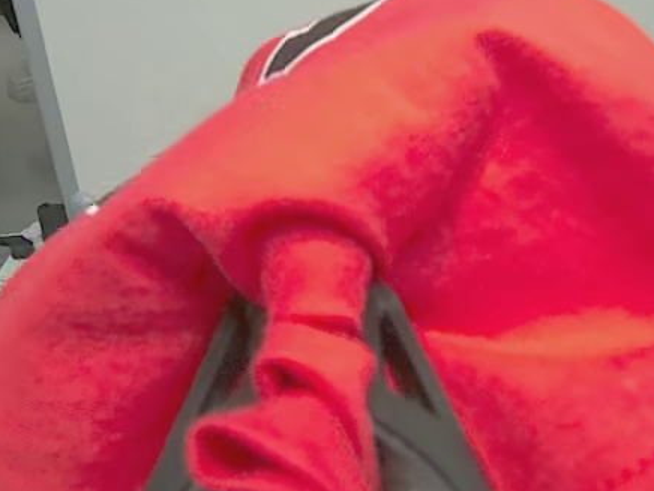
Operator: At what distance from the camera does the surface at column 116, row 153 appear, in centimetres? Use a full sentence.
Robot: The surface at column 116, row 153 sits 83.3 cm from the camera.
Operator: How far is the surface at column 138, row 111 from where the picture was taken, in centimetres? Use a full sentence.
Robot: Along the camera's viewing axis, the surface at column 138, row 111 is 79.7 cm out.
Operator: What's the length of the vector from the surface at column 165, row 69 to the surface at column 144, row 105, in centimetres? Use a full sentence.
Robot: In the real scene, the surface at column 165, row 69 and the surface at column 144, row 105 are separated by 5.3 cm, point to point.
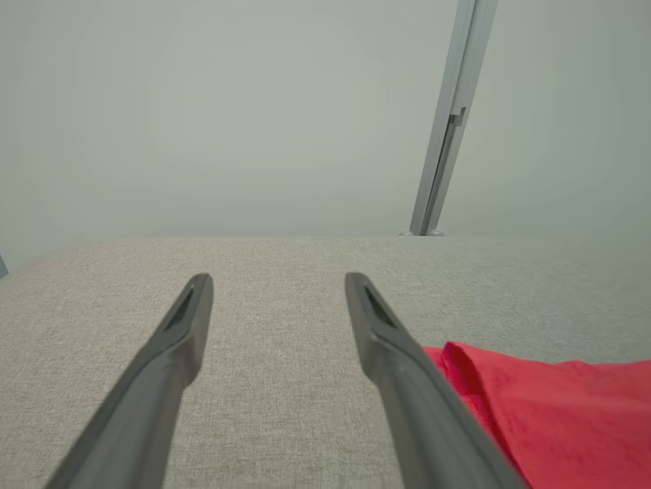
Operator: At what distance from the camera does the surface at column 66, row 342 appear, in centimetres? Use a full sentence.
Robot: The surface at column 66, row 342 sits 23.7 cm from the camera.
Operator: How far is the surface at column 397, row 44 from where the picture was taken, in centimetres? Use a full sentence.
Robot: Along the camera's viewing axis, the surface at column 397, row 44 is 61.3 cm out.
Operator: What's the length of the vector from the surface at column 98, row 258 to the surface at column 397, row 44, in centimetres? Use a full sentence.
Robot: In the real scene, the surface at column 98, row 258 and the surface at column 397, row 44 are separated by 59.8 cm, point to point.
